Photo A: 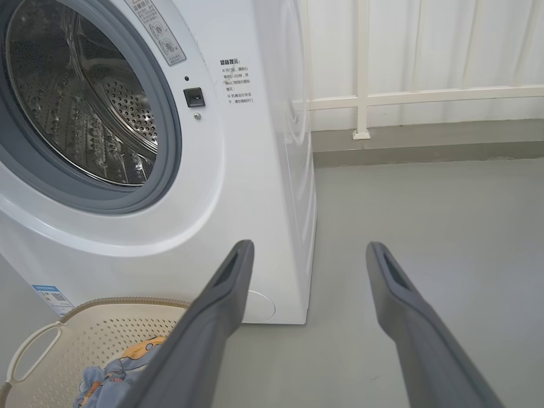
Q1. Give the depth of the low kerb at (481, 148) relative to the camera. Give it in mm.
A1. 987

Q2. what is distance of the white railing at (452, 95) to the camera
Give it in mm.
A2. 996

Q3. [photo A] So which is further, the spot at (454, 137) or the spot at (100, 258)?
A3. spot at (454, 137)

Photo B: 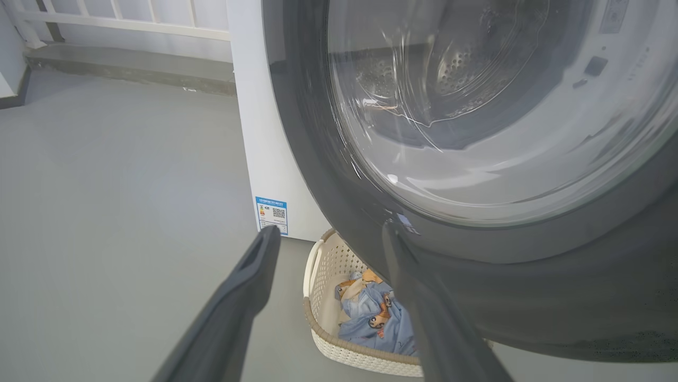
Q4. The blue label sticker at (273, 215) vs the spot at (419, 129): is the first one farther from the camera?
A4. Yep.

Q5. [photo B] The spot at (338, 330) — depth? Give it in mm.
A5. 453

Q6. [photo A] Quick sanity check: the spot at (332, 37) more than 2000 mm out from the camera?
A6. Nope.

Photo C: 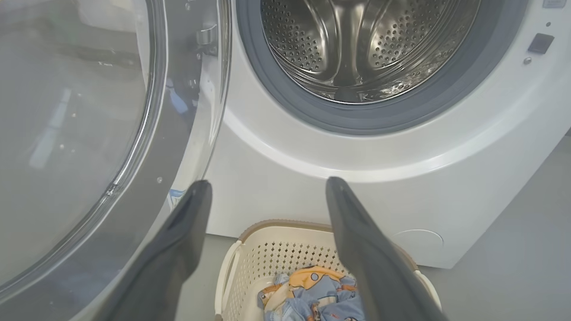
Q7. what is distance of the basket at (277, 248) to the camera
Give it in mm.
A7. 510

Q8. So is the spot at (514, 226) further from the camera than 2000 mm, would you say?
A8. Nope.

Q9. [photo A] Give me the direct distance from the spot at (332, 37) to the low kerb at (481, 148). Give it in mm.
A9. 681

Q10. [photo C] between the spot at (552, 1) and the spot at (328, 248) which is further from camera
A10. spot at (328, 248)

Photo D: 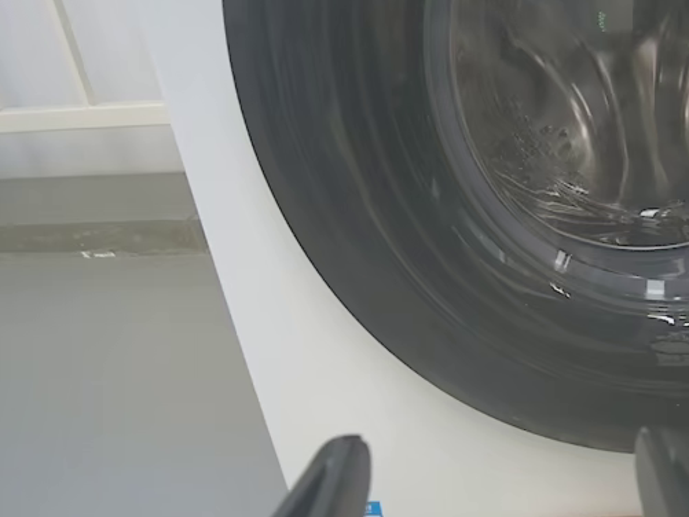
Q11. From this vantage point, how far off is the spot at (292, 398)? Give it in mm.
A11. 500

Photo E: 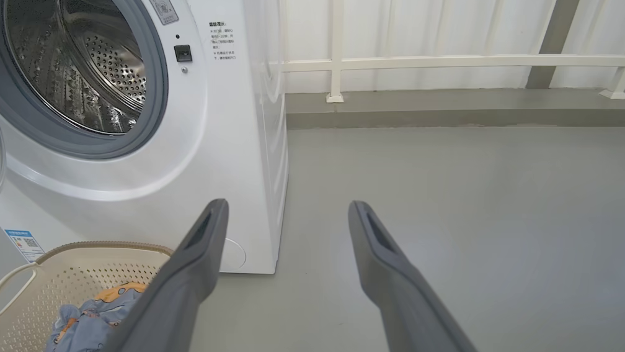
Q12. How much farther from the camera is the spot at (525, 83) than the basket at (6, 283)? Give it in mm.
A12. 932

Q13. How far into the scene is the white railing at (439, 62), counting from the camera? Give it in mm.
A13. 1197

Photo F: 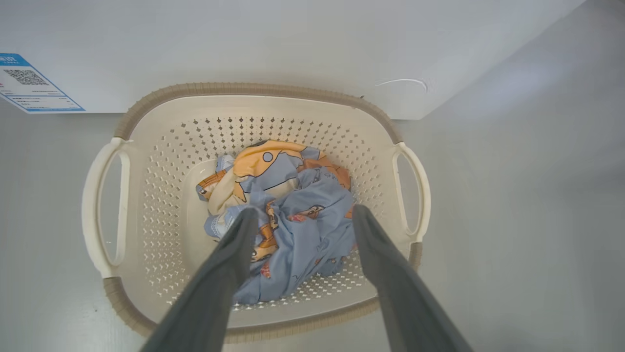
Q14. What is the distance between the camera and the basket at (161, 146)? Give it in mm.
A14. 239

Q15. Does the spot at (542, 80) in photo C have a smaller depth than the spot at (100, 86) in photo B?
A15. Yep.

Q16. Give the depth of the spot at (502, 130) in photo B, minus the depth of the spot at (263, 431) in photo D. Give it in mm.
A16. -418

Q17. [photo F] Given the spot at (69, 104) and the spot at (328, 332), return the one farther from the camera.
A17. spot at (328, 332)

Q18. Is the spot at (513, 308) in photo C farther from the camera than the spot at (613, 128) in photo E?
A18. Nope.

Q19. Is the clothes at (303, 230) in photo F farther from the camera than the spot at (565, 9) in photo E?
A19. Nope.

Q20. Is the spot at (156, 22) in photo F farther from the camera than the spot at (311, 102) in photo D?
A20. Nope.

